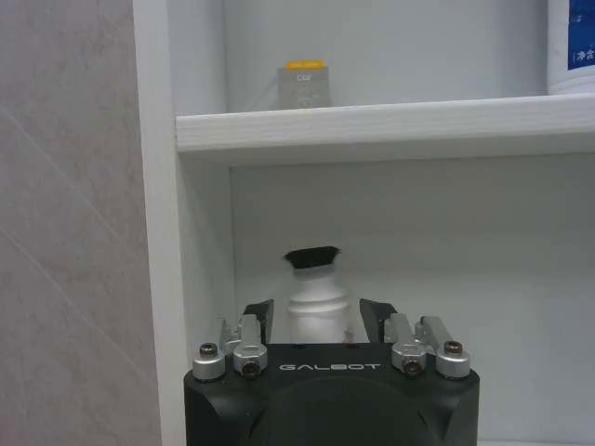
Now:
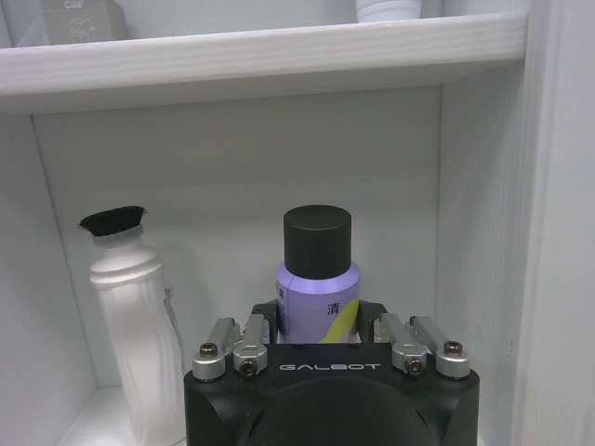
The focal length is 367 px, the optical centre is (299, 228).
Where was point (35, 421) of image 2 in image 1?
out of view
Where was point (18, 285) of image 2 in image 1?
[210, 307]
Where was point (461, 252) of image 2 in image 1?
out of view
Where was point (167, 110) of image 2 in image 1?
[345, 166]
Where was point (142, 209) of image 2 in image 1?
[336, 249]
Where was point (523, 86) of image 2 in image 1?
out of view
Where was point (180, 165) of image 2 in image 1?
[348, 215]
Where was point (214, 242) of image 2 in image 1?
[368, 288]
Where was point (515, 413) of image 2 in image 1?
out of view
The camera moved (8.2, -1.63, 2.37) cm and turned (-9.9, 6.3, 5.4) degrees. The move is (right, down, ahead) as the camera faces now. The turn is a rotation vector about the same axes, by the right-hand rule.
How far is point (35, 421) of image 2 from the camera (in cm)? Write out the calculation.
Match in image 1: out of view, so can't triangulate
Estimated depth: about 21.0 cm
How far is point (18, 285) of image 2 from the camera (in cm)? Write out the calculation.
Match in image 1: (210, 307)
Lens distortion: small
Corrected for the turn = (210, 307) rotated by (9.9, -6.3, -5.4) degrees = (174, 254)
Disparity in x = 174 - 18 = 156 px
Pixels from centre = 174 - 299 = -125 px
Depth = (focal length * move right - pixels from centre * move ahead) / disparity = (367 * 8.2 - (-125) * 2.37) / 156 = (3009.4 - (-296.25)) / 156 = 3305.65 / 156 = 21.2 cm
